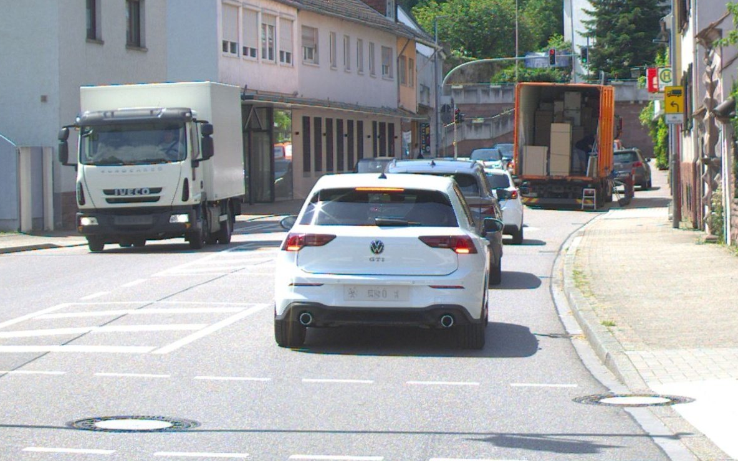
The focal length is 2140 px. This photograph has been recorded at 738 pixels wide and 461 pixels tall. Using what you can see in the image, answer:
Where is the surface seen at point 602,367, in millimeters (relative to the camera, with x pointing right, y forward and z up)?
(1761, 16114, -1029)

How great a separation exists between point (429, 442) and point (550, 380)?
3686mm

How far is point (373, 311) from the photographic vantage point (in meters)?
17.0

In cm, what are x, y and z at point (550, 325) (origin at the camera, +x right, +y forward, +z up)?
(171, 2020, -90)

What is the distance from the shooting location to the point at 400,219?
17053 millimetres

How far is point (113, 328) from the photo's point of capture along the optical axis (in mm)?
19049

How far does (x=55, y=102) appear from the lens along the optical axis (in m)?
51.6

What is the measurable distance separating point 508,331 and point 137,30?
123 feet

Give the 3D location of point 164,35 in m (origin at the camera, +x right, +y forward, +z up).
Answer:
(-5.59, 58.28, 5.27)

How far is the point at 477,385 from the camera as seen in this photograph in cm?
1471

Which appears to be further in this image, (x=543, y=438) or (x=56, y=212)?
(x=56, y=212)

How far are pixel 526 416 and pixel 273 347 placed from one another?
482 cm

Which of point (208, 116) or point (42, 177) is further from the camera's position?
point (42, 177)

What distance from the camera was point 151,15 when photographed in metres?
57.8

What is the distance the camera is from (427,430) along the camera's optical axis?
1223 centimetres

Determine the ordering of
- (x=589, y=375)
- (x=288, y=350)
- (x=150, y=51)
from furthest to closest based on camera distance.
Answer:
1. (x=150, y=51)
2. (x=288, y=350)
3. (x=589, y=375)

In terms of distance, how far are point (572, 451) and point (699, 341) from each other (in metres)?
6.36

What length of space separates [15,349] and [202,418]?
15.3 feet

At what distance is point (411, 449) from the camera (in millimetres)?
11411

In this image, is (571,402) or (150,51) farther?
(150,51)

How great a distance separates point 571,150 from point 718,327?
157ft

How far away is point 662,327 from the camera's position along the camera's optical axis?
1905cm

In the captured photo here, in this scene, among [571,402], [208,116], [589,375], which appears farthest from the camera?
[208,116]
